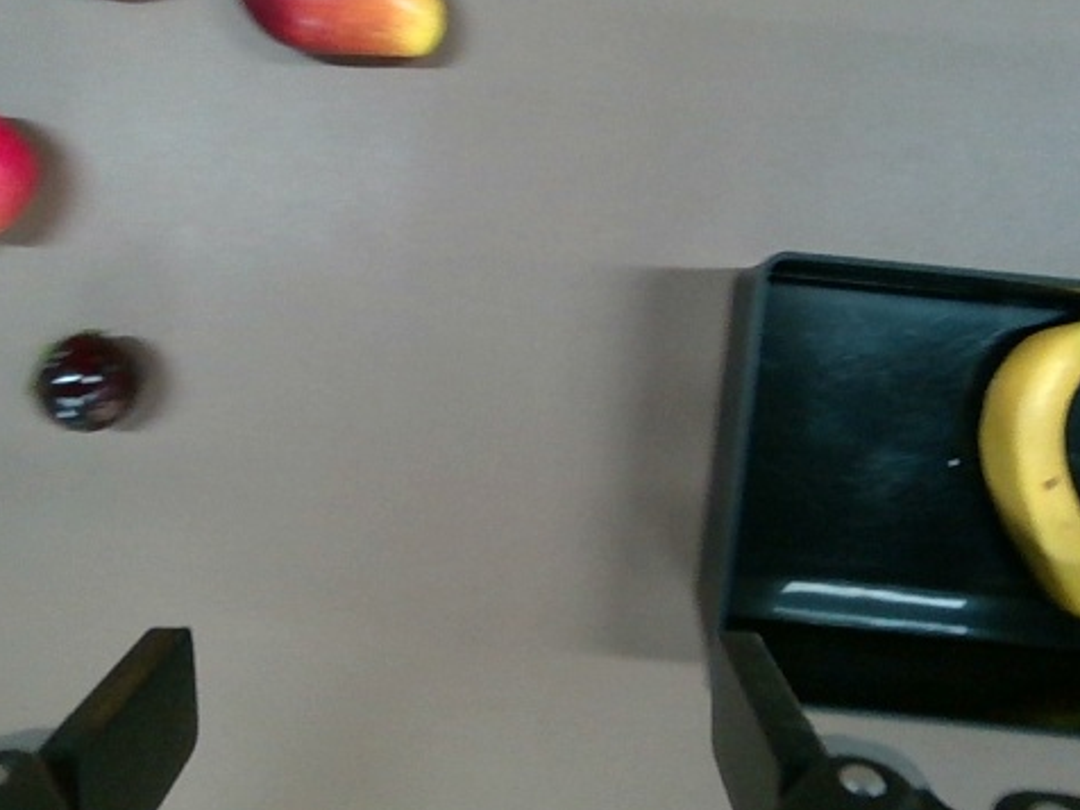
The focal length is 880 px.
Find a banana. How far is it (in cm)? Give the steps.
Position in the image: (1038, 380)
Edges: (1046, 590), (1059, 325)
Apparent size = √((1059 - 1046)² + (590 - 325)²) = 265 px
True size ≈ 16.4 cm
Distance = focal length · true size / apparent size = 880 · 16.4 / 265 = 54.5 cm
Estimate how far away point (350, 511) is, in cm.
57.2
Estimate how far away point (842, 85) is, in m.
0.530
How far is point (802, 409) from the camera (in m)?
0.551
